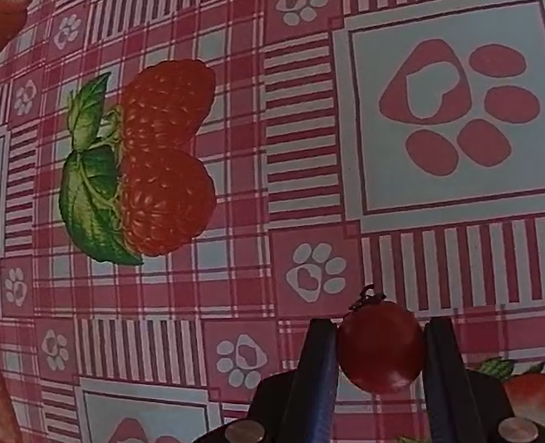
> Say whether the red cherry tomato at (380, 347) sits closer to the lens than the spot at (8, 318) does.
Yes
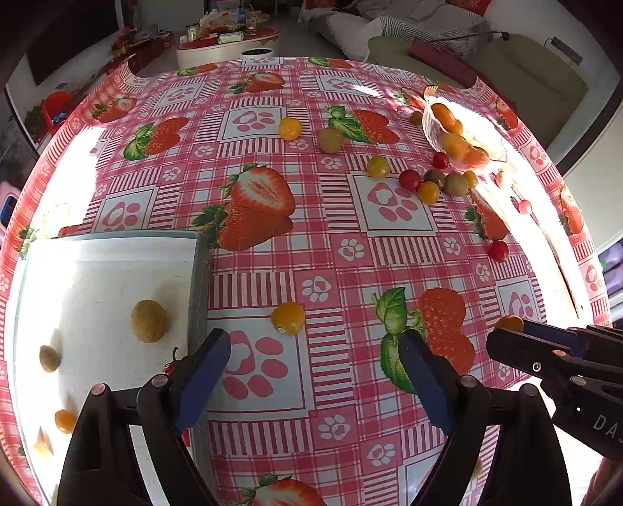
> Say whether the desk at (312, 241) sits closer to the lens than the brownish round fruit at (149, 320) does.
No
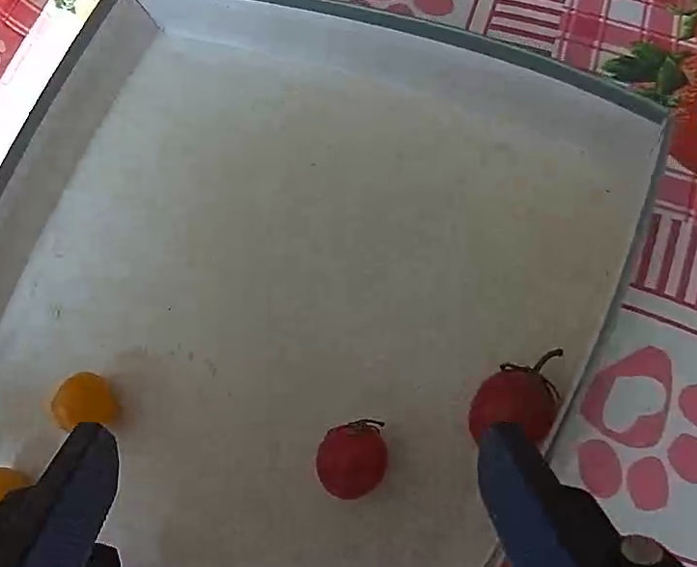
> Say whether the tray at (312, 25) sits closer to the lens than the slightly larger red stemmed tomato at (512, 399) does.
No
